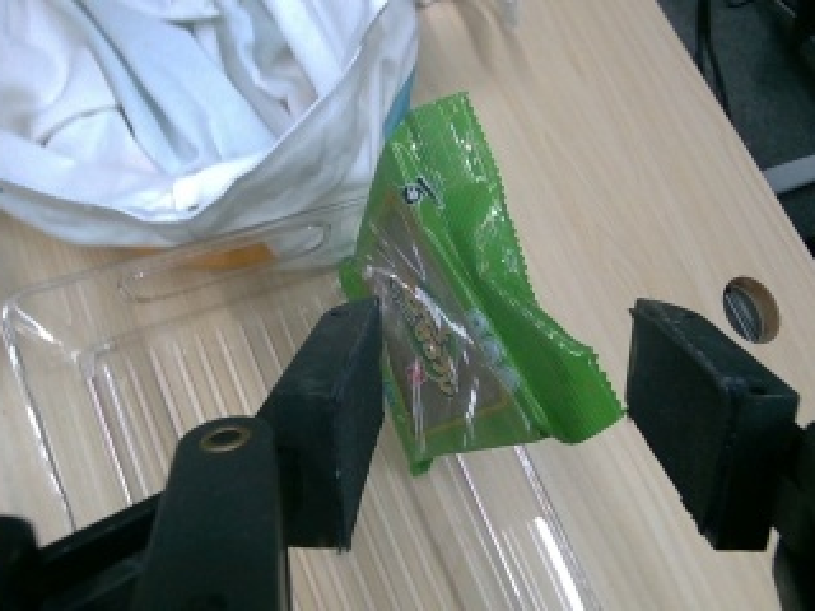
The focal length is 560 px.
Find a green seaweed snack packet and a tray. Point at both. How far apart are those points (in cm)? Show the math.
Green seaweed snack packet: pixel (495, 383), depth ≈ 17.4 cm
Tray: pixel (156, 339), depth ≈ 26.8 cm
Gap across the image ≈ 15.9 cm
Depth gap = 26.8 - 17.4 = 9.4 cm
Distance = √(gap across the image² + depth gap²) = √(15.9² + 9.4²) = 18.5 cm
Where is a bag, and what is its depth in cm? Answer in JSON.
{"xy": [148, 120], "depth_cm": 28.0}
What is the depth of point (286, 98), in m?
0.30
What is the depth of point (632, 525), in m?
0.31
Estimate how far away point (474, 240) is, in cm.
17.2
